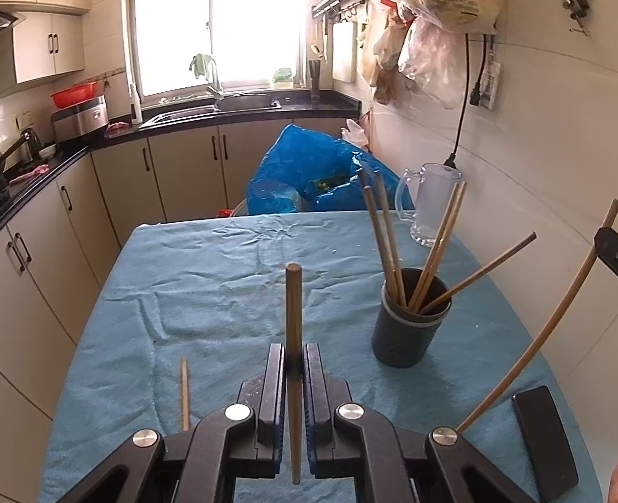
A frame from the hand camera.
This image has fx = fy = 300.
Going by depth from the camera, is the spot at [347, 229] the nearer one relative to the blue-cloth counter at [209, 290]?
no
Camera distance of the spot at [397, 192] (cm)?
56
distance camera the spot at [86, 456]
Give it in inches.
8
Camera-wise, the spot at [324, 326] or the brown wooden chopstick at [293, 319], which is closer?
brown wooden chopstick at [293, 319]
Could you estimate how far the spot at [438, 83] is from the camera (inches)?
25
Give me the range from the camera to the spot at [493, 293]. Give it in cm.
46
